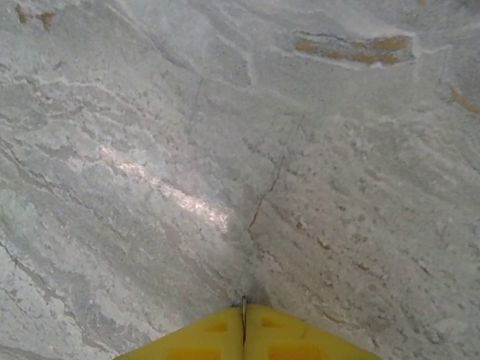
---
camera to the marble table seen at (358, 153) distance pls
roughly 82 millimetres
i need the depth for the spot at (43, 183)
roughly 106 millimetres
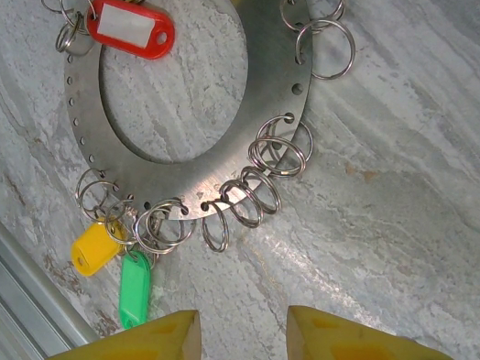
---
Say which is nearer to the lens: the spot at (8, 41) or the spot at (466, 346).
the spot at (466, 346)
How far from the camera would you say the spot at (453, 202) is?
roughly 122 millimetres
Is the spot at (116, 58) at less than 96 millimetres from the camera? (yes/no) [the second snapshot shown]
no
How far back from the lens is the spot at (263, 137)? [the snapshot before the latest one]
roughly 86 millimetres
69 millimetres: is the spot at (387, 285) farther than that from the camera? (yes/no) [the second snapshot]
yes
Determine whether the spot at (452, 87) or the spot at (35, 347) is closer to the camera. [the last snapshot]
the spot at (452, 87)
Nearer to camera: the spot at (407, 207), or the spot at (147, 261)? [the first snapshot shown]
the spot at (407, 207)
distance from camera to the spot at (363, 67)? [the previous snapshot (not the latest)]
roughly 77 millimetres
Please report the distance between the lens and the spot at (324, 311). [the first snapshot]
roughly 93 millimetres
